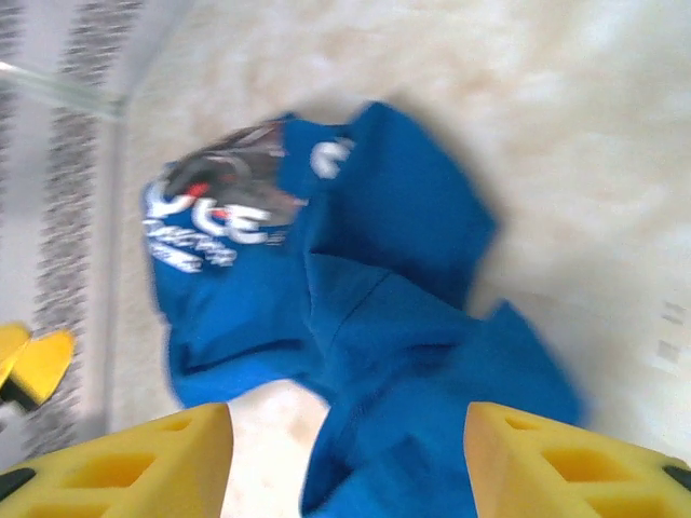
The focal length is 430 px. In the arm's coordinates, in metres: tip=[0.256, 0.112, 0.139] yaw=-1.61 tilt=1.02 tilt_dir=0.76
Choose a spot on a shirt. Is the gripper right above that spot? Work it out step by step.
Shirt: at (400, 324)
Spot straight below the gripper: (562, 387)
Error right in the image ≈ -0.058 m
Error up in the image ≈ 0.027 m
Image right, in the arm's axes = (cos(yaw), sin(yaw)) = (cos(-1.61), sin(-1.61)) = (-0.039, -0.999)
Image up, in the arm's axes = (-sin(yaw), cos(yaw)) = (0.999, -0.039)
Move = error right · image right + error up · image up = -0.058 · (-0.039, -0.999) + 0.027 · (0.999, -0.039) = (0.029, 0.057) m
Goal = tip + move = (0.256, 0.112) + (0.029, 0.057) = (0.285, 0.169) m
Length of the move = √(0.029² + 0.057²) = 0.064 m
Lined up (within 0.02 m)? 0.064 ≥ 0.02, so no
